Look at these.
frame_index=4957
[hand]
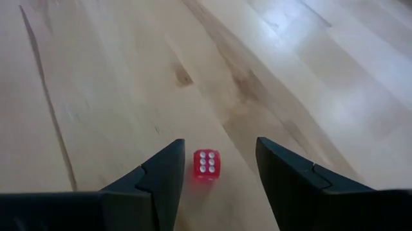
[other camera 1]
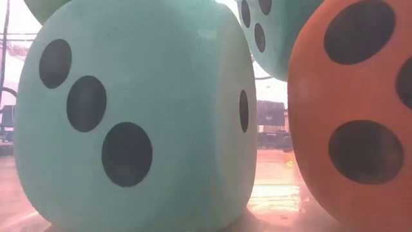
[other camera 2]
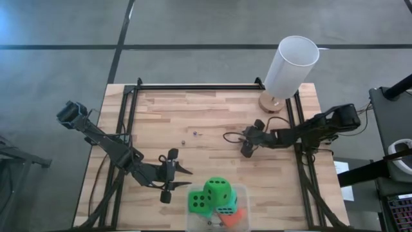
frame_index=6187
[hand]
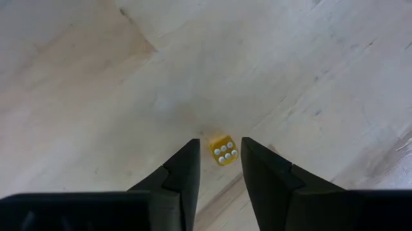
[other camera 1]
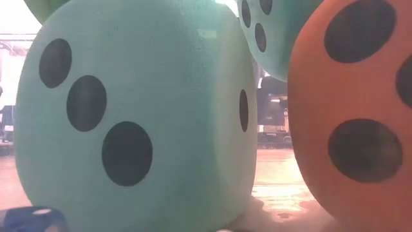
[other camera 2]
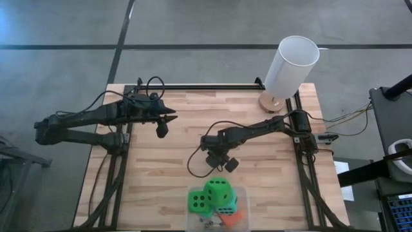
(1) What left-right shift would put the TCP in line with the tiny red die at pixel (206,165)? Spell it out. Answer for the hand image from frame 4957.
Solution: Ten millimetres left
